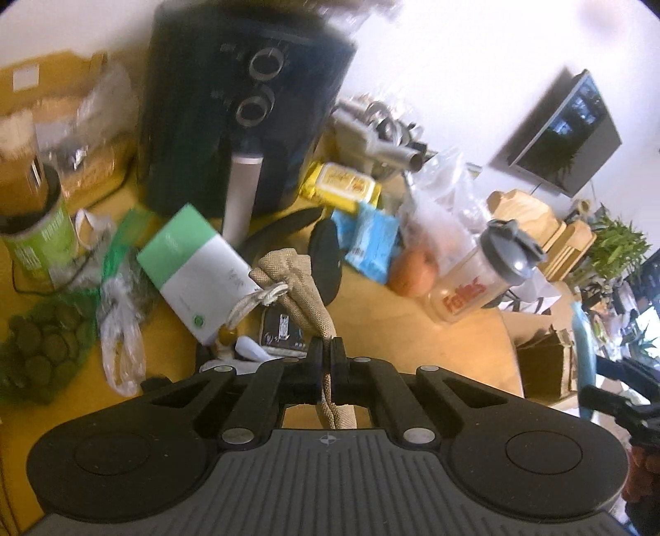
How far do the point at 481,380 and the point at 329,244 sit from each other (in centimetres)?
34.2

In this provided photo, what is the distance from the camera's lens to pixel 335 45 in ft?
0.838

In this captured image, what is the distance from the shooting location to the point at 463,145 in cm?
98.3

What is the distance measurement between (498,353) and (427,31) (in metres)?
0.775

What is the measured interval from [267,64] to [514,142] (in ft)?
3.898

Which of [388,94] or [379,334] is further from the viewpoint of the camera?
[388,94]

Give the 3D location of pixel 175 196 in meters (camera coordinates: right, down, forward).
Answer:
(-0.187, -0.096, 0.339)

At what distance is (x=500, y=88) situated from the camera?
2.511 ft

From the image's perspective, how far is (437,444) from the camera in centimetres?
5.3

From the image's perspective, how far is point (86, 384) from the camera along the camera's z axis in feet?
0.770

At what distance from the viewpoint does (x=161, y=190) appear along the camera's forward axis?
339 millimetres

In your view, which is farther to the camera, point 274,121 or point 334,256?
point 334,256

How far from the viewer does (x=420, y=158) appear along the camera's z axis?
0.427 meters

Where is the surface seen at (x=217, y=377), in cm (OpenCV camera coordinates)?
(-3.5, 3.3, 9.1)

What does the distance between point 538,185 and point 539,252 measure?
142.2 centimetres

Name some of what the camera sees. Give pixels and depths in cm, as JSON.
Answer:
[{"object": "green-and-white box", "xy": [194, 268], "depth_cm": 29.8}, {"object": "wooden table", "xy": [446, 351], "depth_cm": 45.0}, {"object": "tan burlap drawstring pouch", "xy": [300, 285], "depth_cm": 16.1}]

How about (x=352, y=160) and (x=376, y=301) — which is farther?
(x=352, y=160)

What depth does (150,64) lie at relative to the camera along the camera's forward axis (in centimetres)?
22.6
